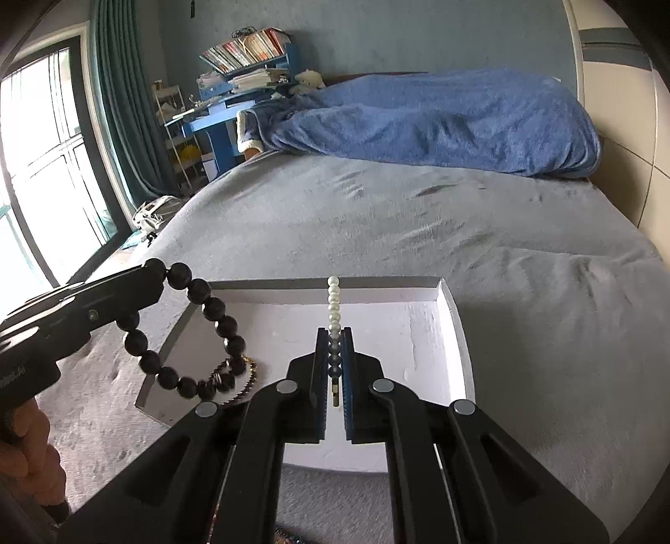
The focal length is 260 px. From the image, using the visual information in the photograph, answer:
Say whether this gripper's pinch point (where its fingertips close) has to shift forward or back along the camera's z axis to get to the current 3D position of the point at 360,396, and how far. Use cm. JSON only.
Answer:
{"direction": "back", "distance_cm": 5.2}

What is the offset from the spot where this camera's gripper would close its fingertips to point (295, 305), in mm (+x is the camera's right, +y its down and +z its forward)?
(-44, 0, 176)

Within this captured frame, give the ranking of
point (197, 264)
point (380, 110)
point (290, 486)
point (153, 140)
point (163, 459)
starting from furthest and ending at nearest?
point (153, 140) → point (380, 110) → point (197, 264) → point (290, 486) → point (163, 459)

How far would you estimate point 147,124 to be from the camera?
1.360 meters

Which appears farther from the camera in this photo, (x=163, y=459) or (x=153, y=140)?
(x=153, y=140)

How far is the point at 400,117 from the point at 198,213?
70.2cm

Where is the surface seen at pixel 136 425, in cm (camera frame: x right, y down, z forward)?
(-21.9, 16.9, 18.8)

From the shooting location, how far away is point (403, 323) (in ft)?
0.854

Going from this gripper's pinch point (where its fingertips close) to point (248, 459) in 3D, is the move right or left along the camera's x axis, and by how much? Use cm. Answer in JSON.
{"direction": "left", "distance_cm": 2.1}

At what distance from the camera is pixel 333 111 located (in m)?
0.844

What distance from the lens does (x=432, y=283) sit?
260mm

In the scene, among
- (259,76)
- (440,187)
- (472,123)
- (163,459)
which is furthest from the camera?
(259,76)

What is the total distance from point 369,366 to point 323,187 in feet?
1.888

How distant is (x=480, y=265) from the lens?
0.318 metres

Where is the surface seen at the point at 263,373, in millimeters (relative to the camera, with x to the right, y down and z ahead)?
(-68, 98, 238)

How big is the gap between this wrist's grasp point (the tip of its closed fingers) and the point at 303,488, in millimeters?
132

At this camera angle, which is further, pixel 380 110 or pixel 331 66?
pixel 331 66

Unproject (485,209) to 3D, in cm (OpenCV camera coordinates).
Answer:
(31.0, -13.2, 44.0)

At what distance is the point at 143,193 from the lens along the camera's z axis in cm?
148.6

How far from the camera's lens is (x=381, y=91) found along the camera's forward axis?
33.78 inches

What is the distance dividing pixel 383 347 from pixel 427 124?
783 mm

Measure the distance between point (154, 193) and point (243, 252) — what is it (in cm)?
172.0

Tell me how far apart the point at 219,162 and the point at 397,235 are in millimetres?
1771

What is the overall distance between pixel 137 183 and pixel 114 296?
6.612 feet

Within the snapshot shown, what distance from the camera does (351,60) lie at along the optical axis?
3.899 feet

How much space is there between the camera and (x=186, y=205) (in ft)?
2.047

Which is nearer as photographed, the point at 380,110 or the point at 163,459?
the point at 163,459
